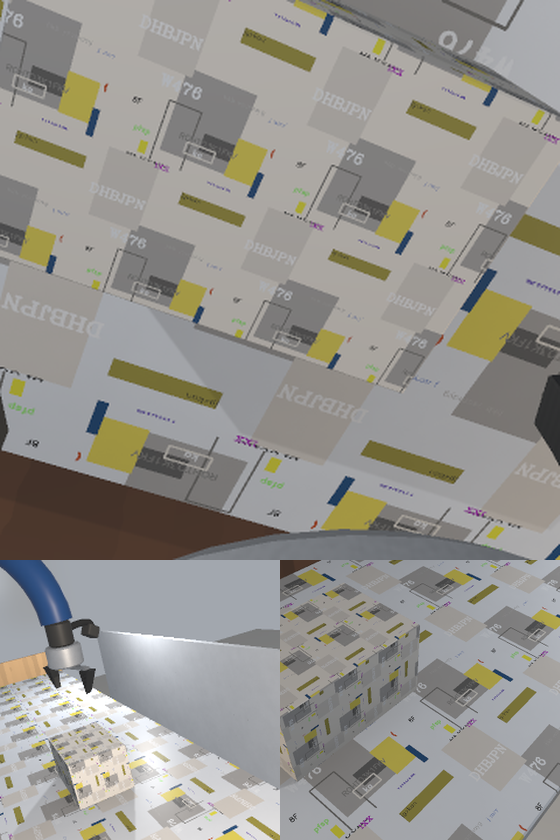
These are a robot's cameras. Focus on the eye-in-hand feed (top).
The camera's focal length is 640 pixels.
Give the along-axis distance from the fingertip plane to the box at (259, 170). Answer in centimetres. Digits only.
11
